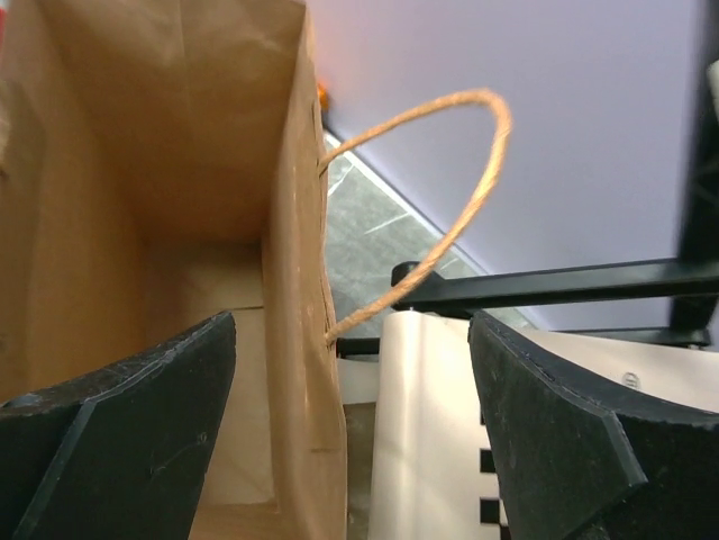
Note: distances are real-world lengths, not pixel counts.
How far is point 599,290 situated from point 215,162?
26.7 cm

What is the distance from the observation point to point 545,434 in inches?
3.30

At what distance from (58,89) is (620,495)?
0.926 feet

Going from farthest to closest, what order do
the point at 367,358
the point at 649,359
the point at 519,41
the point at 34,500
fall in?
the point at 367,358 > the point at 519,41 > the point at 649,359 > the point at 34,500

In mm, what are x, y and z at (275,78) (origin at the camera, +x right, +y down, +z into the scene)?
(-53, -109, 253)

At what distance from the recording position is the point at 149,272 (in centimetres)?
44.1

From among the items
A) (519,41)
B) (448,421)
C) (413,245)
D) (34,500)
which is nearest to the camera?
(34,500)

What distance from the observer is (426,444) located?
9.13 inches

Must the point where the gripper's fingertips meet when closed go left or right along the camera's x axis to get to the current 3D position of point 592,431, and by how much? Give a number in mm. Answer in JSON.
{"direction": "right", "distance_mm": 39}

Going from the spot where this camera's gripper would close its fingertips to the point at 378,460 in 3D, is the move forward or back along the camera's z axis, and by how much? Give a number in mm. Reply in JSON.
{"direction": "forward", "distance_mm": 86}

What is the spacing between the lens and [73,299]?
246 mm

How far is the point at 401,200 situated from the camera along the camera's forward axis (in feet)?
1.809

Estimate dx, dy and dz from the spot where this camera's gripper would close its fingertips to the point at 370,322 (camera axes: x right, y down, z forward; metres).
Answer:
(0.008, 0.042, 0.339)

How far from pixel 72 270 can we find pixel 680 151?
407 millimetres

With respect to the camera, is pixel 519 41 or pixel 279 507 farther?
pixel 279 507

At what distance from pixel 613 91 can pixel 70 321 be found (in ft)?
1.268

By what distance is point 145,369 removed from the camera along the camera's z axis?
9.3cm

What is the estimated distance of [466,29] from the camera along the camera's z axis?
0.359m

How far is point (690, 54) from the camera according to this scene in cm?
27.4

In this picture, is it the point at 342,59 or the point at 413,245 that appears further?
the point at 413,245

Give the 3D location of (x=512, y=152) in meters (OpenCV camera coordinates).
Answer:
(0.136, -0.108, 0.412)

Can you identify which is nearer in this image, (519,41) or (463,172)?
(519,41)

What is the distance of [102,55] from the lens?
228 millimetres

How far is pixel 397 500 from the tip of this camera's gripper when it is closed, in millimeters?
125

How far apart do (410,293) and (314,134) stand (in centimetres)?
10.5

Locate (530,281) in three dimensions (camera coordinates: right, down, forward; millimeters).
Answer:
(84, 7, 228)

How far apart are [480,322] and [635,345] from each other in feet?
0.684
